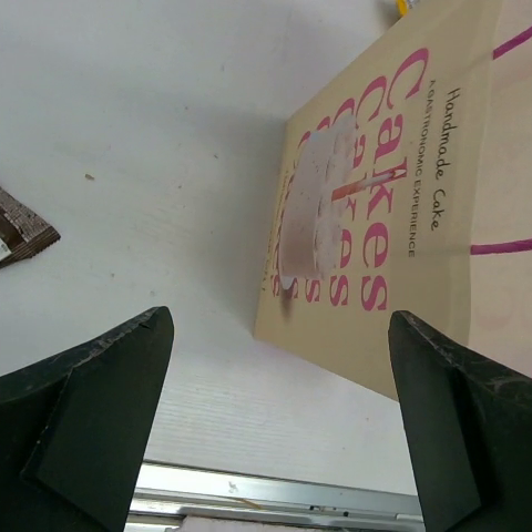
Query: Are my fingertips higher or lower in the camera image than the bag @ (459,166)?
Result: Lower.
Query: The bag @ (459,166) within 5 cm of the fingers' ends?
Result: Nope.
